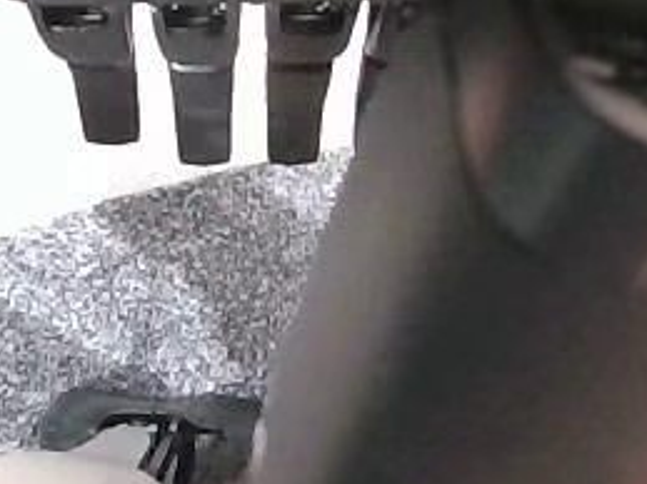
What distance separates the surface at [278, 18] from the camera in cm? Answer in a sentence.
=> The picture puts the surface at [278, 18] at a depth of 14.1 cm.
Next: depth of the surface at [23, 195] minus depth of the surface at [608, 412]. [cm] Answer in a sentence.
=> Behind the surface at [608, 412], at a greater camera distance, sits the surface at [23, 195], by 41.6 cm.
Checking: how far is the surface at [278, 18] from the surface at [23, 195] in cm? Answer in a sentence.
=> As the crow flies, the surface at [278, 18] to the surface at [23, 195] is 38.2 cm.
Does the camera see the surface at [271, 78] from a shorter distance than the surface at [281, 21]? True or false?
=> False.
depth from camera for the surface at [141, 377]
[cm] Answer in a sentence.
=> The distance from the camera to the surface at [141, 377] is 48.1 cm.
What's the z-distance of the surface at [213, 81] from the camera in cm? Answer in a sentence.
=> The surface at [213, 81] sits 17.0 cm from the camera.
